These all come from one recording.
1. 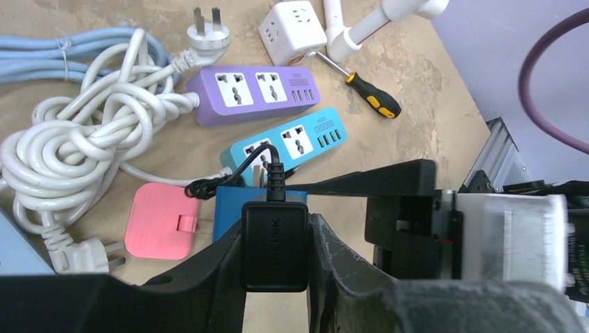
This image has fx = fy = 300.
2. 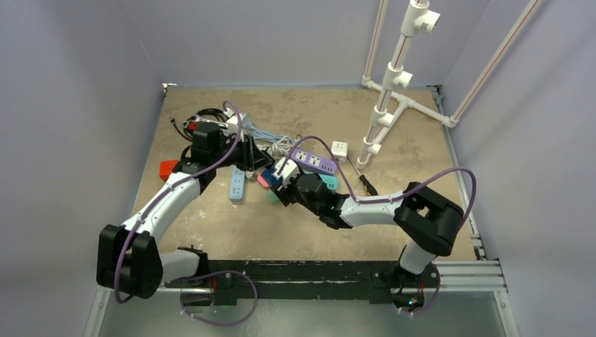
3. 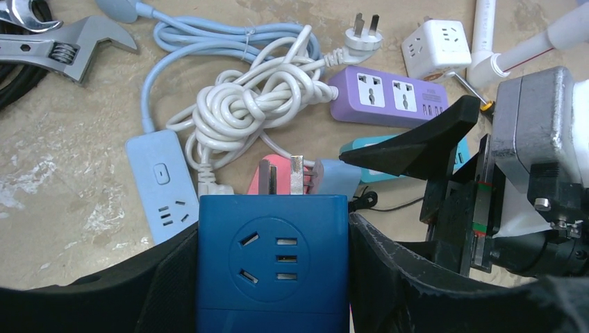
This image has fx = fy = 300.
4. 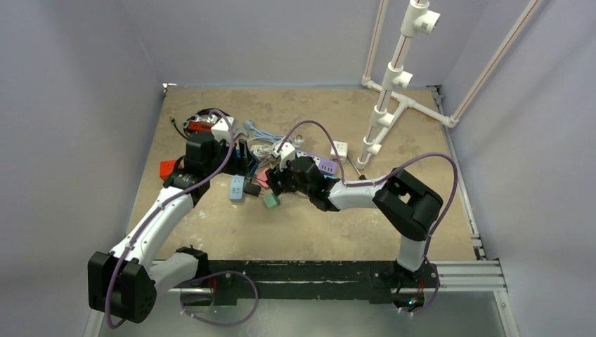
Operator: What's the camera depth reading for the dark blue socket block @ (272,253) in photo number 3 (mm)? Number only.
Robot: 110
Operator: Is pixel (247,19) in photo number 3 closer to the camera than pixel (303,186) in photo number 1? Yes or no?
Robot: No
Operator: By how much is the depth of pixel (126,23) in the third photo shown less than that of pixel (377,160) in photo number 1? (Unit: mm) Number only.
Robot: 157
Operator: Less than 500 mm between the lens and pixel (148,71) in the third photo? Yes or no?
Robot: Yes
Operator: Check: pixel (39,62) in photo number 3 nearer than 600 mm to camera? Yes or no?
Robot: Yes
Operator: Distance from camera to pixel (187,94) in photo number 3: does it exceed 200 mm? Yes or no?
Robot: Yes
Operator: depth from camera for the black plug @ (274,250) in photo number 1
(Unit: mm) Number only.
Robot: 119
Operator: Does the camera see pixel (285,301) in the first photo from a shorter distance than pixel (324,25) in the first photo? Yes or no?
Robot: Yes
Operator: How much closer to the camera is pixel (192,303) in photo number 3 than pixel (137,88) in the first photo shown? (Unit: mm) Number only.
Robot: 89
